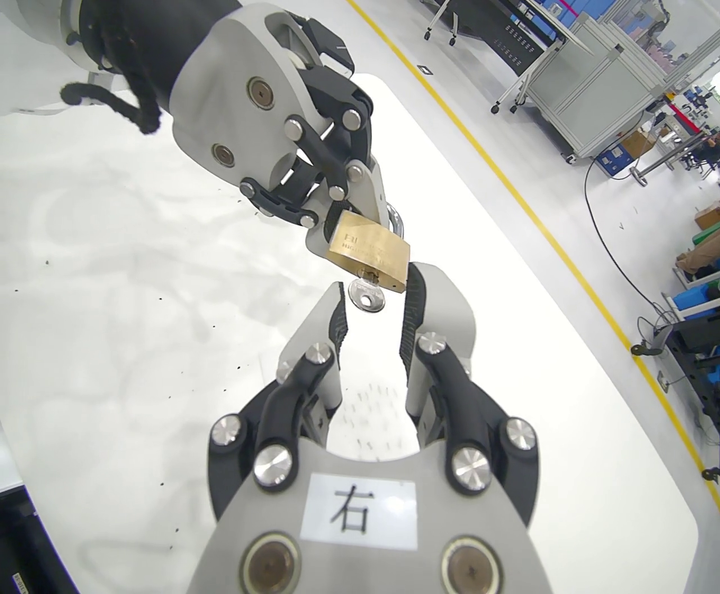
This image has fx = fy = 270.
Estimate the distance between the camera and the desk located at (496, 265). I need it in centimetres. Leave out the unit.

41.1

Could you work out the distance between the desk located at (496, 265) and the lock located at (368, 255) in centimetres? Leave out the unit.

33.3

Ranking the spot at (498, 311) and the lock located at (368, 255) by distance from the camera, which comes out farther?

spot at (498, 311)

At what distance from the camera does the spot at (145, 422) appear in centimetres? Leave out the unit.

20.0

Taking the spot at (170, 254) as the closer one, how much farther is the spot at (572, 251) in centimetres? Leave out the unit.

161.6

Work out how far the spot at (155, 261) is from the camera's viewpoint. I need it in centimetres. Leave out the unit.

24.8

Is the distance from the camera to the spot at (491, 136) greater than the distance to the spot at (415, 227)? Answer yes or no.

yes

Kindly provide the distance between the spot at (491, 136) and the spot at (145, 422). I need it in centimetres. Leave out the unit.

262.9

